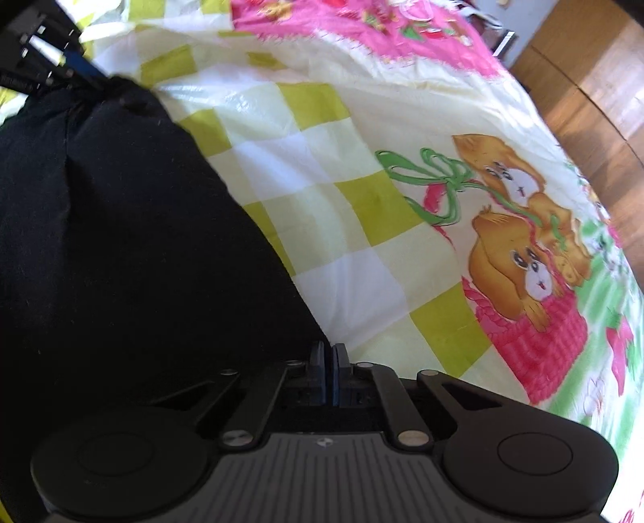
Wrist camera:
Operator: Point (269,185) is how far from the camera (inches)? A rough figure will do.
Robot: 7 in
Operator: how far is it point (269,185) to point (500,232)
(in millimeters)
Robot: 216 mm
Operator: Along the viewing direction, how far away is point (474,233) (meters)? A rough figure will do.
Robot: 0.24 m
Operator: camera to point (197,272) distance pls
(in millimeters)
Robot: 146 mm
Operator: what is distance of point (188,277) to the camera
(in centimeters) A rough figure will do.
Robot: 14 cm
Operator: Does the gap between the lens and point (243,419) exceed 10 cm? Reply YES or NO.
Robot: NO
